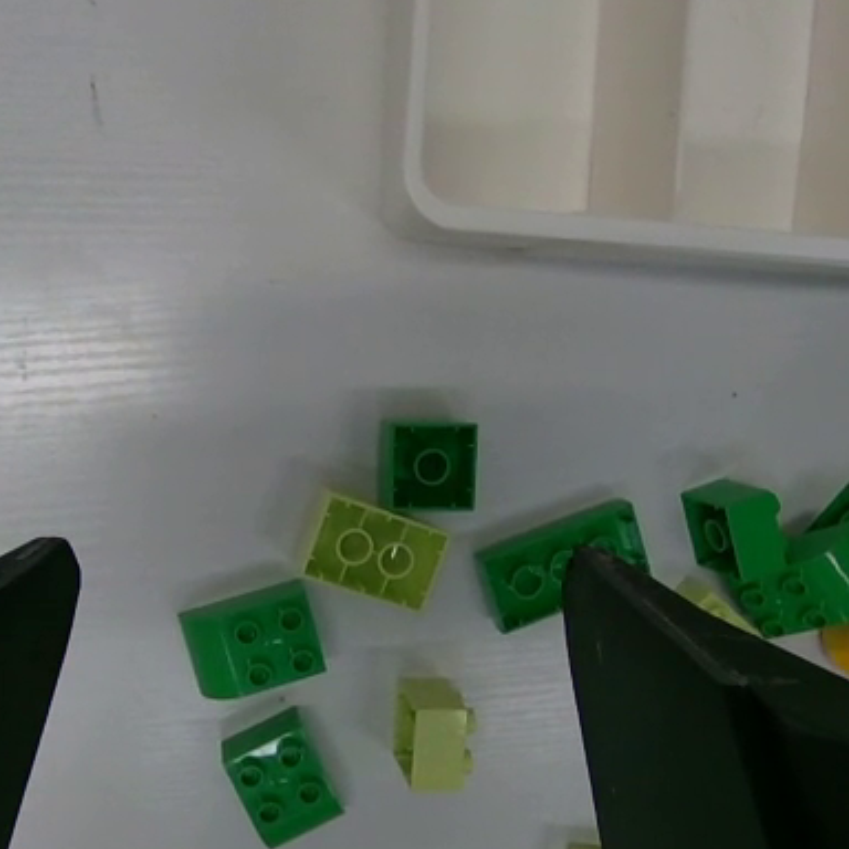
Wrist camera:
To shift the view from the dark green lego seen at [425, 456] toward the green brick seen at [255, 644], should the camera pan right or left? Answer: left
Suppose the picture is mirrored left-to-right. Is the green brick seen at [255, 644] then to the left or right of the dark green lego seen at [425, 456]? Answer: right
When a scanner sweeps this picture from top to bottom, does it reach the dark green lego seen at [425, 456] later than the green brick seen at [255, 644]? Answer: no
